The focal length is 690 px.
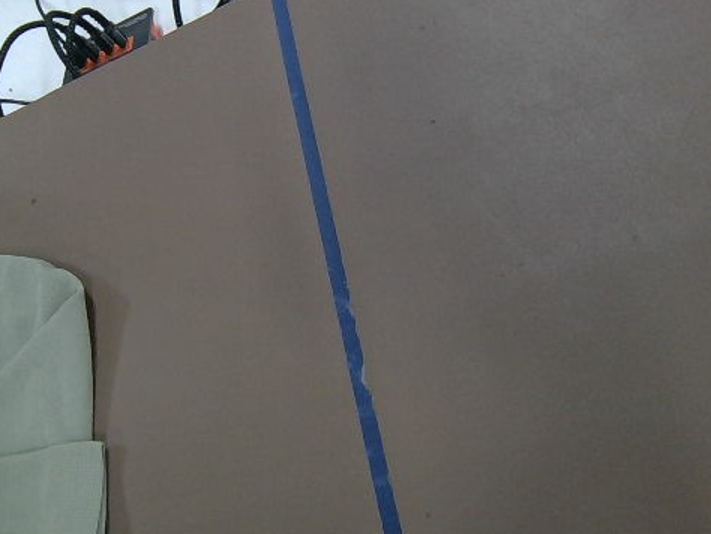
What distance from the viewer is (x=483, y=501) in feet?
1.125

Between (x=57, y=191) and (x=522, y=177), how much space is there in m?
0.323

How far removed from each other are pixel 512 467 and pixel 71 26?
1.583 feet

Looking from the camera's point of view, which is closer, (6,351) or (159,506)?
(159,506)

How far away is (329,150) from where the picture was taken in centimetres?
41.9

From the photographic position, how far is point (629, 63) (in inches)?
14.41

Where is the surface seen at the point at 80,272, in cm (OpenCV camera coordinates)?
(-18.8, 0.4, 47.0)

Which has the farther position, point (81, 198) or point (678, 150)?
point (81, 198)

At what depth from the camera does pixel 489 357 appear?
0.358 meters

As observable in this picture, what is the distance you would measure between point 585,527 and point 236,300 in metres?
0.229

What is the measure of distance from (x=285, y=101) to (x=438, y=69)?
0.098 meters

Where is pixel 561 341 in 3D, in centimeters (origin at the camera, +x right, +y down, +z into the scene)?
(10.3, 3.7, 34.7)

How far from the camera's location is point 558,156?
1.209 feet

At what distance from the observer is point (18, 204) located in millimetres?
502

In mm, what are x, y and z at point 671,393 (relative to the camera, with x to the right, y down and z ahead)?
(147, 59, 324)

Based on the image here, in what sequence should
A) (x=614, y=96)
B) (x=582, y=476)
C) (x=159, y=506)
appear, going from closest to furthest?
1. (x=582, y=476)
2. (x=614, y=96)
3. (x=159, y=506)

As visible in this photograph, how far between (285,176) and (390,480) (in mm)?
190

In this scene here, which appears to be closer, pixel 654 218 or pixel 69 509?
pixel 654 218

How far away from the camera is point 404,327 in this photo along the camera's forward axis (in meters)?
0.378

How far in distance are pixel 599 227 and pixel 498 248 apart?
51mm

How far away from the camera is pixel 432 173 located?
1.285 ft

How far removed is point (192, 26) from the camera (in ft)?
1.566

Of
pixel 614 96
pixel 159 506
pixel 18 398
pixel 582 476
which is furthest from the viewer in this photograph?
pixel 18 398
